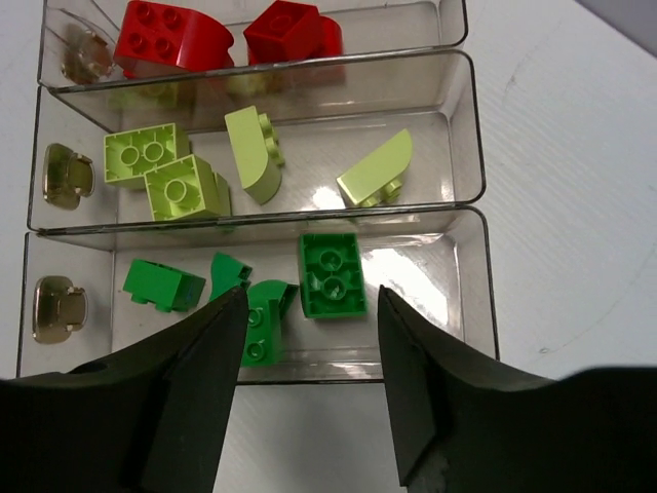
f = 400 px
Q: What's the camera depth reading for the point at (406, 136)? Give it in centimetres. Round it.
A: 22
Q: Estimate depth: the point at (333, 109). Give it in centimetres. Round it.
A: 25
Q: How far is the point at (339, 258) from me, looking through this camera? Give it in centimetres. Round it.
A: 23
